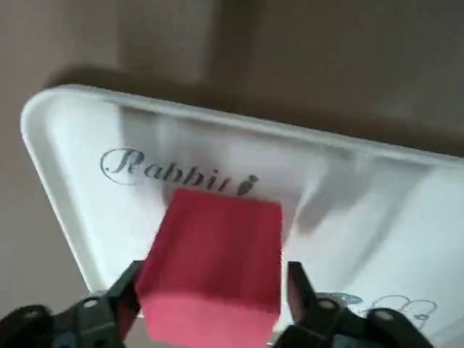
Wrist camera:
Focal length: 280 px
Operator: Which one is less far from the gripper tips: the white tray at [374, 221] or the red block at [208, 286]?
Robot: red block
